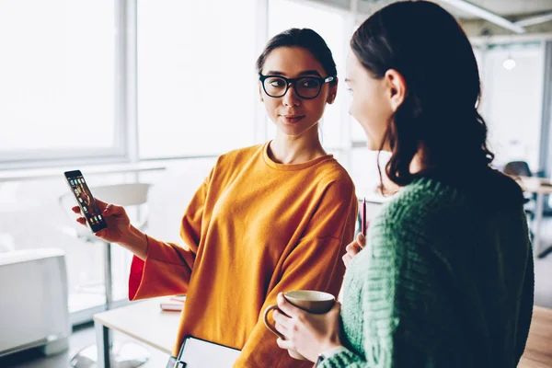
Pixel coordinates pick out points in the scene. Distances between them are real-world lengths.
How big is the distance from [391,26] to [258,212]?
527 mm

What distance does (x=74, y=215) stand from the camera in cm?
286

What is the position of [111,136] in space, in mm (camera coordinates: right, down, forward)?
(-1250, -361, 3879)

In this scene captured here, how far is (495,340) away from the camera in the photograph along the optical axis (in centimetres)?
67

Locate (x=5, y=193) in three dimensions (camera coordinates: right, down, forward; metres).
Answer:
(-1.70, 0.06, 3.19)

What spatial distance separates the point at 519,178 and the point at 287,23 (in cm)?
511

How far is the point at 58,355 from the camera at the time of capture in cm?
300

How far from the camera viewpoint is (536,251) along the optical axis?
559cm

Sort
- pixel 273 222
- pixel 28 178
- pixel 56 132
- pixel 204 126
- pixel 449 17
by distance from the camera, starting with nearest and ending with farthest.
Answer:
pixel 449 17 < pixel 273 222 < pixel 28 178 < pixel 56 132 < pixel 204 126

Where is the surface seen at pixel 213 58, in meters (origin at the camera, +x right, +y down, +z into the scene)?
(-0.57, -1.15, 4.66)

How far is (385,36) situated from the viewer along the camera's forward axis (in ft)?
2.22

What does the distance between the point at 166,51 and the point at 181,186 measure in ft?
3.65

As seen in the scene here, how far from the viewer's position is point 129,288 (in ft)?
4.23

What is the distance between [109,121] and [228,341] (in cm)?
309

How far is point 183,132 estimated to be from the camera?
4383 mm

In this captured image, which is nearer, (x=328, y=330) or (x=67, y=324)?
(x=328, y=330)

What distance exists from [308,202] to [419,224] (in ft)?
1.52

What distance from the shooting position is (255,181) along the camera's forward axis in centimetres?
114

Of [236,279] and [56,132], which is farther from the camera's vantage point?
[56,132]

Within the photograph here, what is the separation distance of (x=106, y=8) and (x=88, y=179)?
1.27 meters

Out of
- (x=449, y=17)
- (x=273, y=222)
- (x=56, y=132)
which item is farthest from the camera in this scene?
(x=56, y=132)

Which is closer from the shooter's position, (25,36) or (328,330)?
(328,330)

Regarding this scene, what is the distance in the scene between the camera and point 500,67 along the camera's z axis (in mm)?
8625
